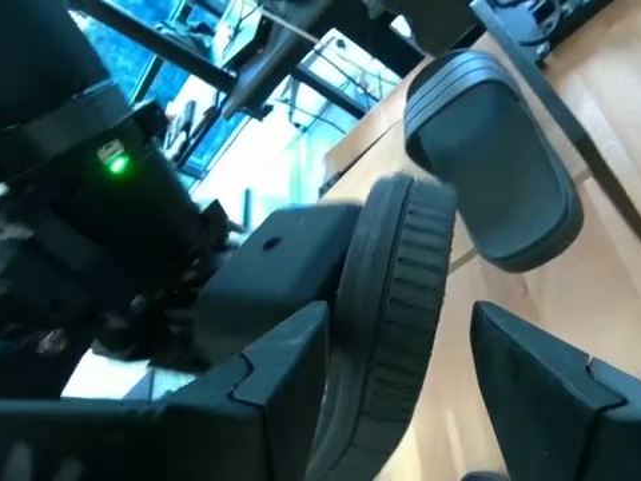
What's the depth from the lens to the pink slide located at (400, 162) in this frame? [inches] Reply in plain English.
I can't spot any pink slide.
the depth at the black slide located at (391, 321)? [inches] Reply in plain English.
The black slide located at (391, 321) sits about 4.2 inches away.
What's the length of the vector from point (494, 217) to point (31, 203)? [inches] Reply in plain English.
Roughly 10.1 inches in a straight line.
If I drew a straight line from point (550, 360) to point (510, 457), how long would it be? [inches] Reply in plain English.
I'd say 1.0 inches.
